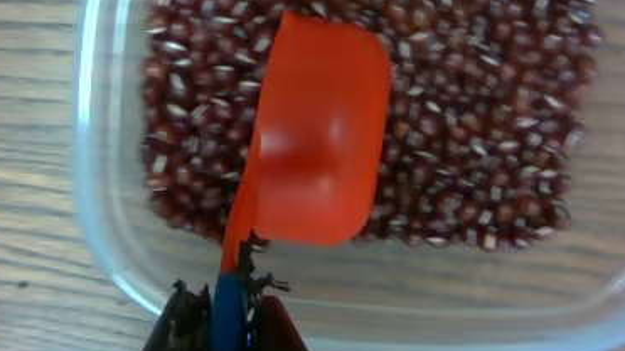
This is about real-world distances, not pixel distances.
The segment joining the spot at <502, 108> and the spot at <403, 262> has a length of 7.1 cm.
Relative to the camera, the spot at <568, 107> sits at a depth of 17.8 cm.
The spot at <251, 172> is at a depth of 12.3 cm.
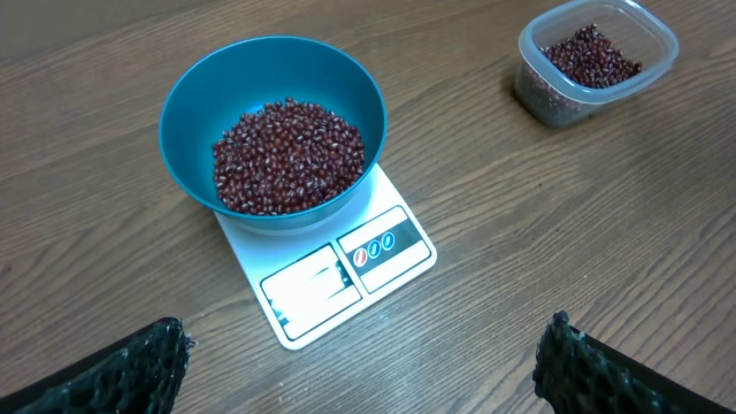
The segment joining the spot at <211, 339> and the spot at <312, 288> has a length of 9.2 cm.
Relative to the camera, the spot at <496, 261> sits at a depth of 34.8 cm.
The spot at <228, 28> is at a depth of 45.8 cm.
